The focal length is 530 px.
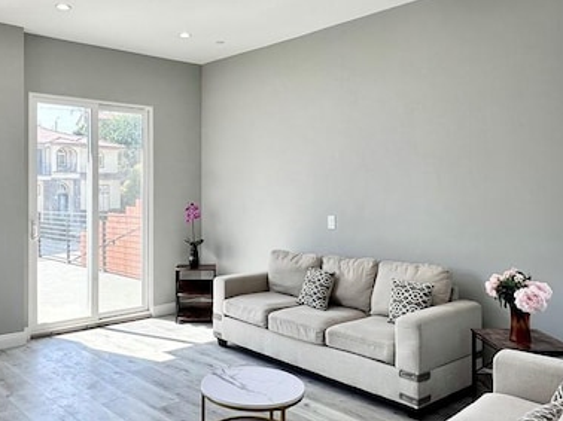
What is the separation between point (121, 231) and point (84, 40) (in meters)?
2.08

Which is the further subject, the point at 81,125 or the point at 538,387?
the point at 81,125

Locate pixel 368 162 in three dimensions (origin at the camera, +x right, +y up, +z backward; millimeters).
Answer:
(750, 427, -4751)

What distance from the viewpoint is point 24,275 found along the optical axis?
15.8 ft

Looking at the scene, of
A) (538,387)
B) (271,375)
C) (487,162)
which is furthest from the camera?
(487,162)

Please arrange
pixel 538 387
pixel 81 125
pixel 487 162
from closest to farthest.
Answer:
pixel 538 387 → pixel 487 162 → pixel 81 125

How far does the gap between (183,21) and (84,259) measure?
8.77 ft

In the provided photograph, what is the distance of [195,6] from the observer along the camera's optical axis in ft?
13.9

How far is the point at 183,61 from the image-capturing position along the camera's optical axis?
6.16 metres

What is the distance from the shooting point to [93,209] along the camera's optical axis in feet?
17.9

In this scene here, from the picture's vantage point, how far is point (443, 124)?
4.26 metres

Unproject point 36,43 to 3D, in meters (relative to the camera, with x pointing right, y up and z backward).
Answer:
(-2.44, 1.66, -4.92)

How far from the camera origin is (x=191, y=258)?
6055mm

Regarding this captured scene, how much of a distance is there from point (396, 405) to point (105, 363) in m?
2.31

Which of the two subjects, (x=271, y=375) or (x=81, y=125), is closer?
(x=271, y=375)

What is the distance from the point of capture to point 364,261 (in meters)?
4.56

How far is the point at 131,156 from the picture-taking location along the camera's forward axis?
581 cm

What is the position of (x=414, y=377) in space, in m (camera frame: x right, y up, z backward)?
(0.80, -1.02, -3.42)

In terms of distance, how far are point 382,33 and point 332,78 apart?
609 mm

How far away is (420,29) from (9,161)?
3761 millimetres

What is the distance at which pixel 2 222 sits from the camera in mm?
4545

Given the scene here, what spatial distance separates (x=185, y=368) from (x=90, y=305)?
1743mm
